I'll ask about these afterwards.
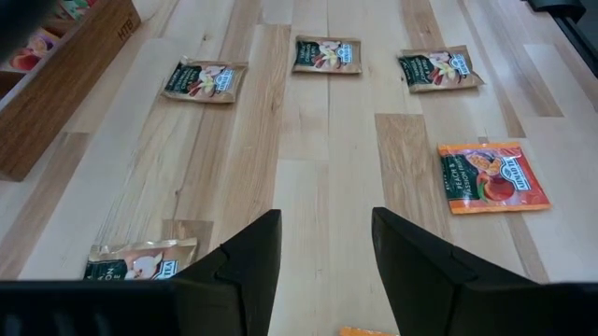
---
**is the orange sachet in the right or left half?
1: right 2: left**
1

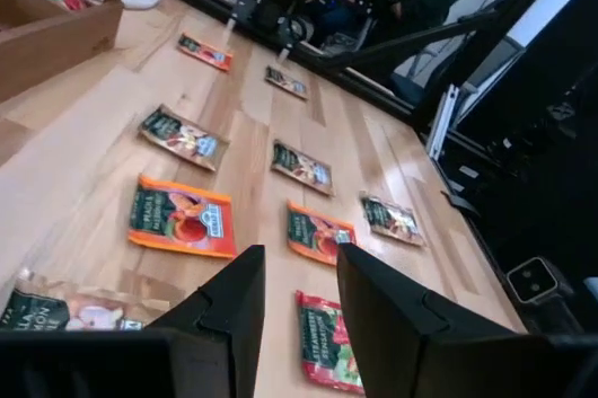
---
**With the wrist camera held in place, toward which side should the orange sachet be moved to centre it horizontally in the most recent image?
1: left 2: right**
2

